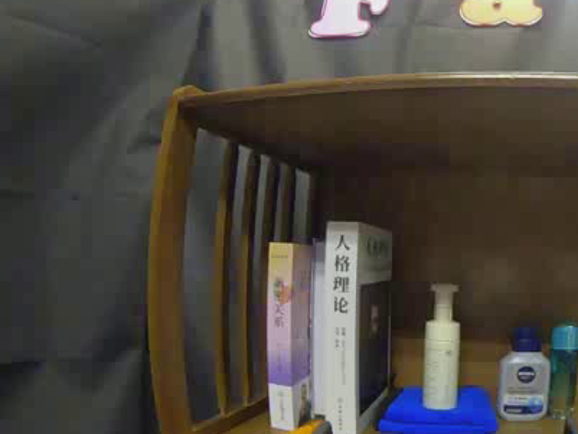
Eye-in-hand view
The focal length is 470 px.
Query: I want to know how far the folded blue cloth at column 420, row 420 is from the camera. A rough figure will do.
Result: The distance from the camera to the folded blue cloth at column 420, row 420 is 46 cm.
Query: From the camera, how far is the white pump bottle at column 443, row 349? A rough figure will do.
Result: Along the camera's viewing axis, the white pump bottle at column 443, row 349 is 52 cm out.
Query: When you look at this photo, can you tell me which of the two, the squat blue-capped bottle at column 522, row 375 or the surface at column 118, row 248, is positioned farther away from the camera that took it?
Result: From the camera's viewpoint, the farther of the squat blue-capped bottle at column 522, row 375 and the surface at column 118, row 248 is the surface at column 118, row 248.
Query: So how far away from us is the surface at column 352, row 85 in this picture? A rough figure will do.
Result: As far as I can tell, the surface at column 352, row 85 is 36 cm from the camera.
